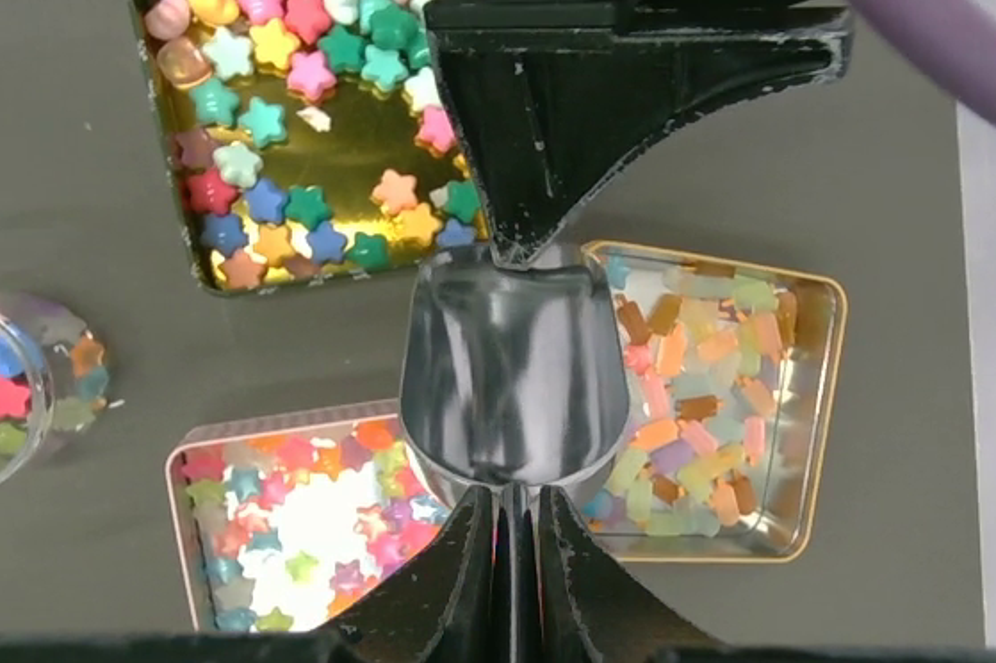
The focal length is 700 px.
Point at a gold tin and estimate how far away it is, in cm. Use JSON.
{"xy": [307, 134], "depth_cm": 37.3}
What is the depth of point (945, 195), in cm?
51.2
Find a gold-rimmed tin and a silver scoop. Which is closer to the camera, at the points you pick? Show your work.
Gold-rimmed tin: pixel (717, 403), depth ≈ 47.1 cm
Silver scoop: pixel (501, 375), depth ≈ 16.4 cm
Depths: 16.4 < 47.1
Closer to the camera: silver scoop
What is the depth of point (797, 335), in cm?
47.5
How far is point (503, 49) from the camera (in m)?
0.172
